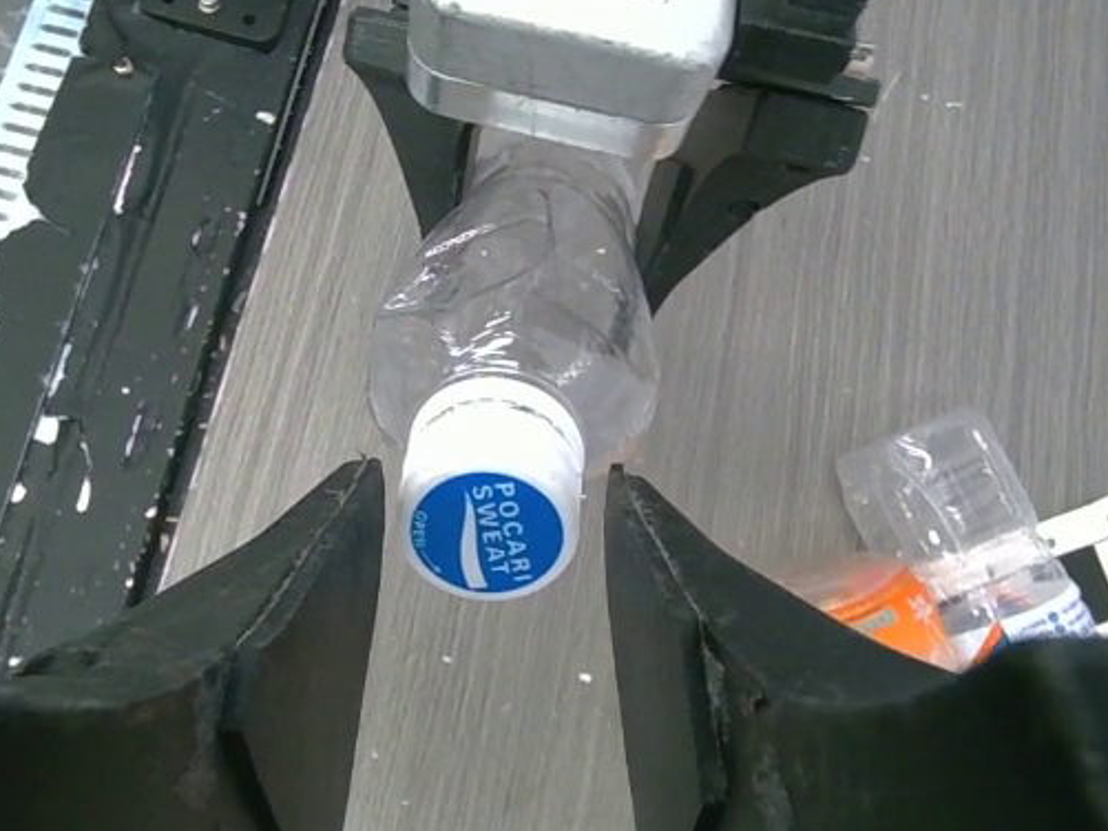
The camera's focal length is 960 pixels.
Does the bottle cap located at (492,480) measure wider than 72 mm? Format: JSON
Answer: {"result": false}
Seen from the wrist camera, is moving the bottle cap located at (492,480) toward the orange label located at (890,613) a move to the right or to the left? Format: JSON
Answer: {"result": "right"}
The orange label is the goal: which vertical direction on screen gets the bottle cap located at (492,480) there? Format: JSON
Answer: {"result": "down"}
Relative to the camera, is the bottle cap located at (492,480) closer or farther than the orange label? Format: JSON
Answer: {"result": "closer"}
